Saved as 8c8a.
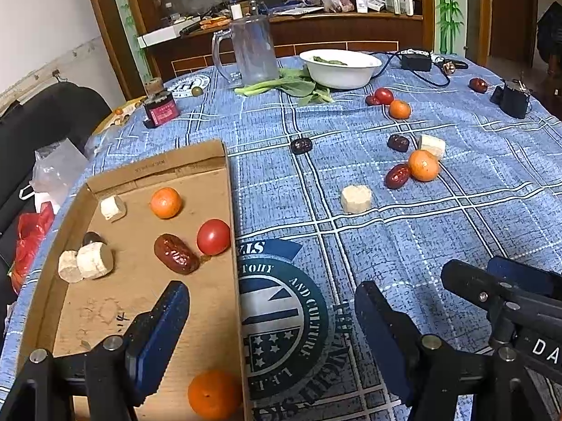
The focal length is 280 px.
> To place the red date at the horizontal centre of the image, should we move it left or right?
right
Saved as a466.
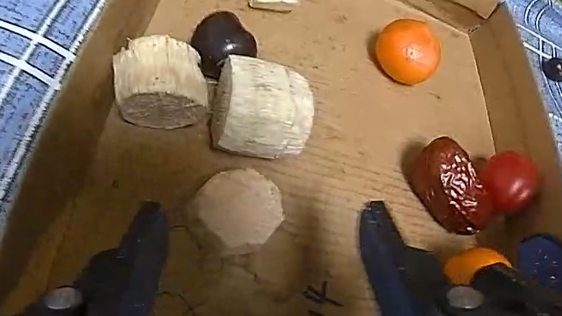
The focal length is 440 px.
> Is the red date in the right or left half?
right
